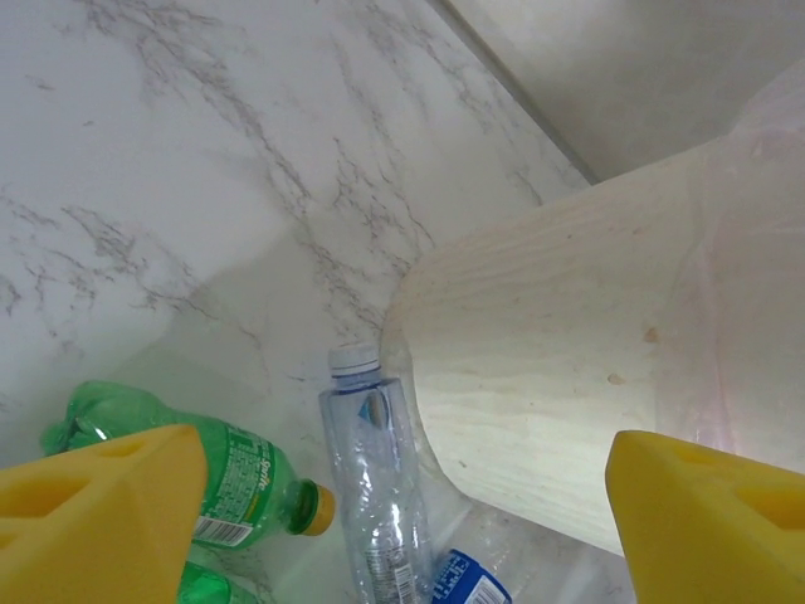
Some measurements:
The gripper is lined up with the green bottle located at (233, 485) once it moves 86 mm left and 127 mm down.
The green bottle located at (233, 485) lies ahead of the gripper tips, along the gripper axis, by 96 mm.
